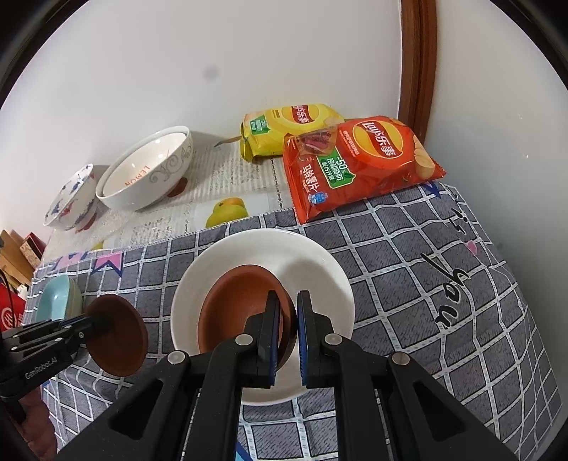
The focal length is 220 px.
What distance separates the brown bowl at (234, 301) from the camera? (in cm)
Close to 13.5 centimeters.
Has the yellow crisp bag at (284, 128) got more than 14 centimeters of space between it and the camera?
yes
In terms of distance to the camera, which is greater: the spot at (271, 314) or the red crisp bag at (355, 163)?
The red crisp bag at (355, 163) is deeper.
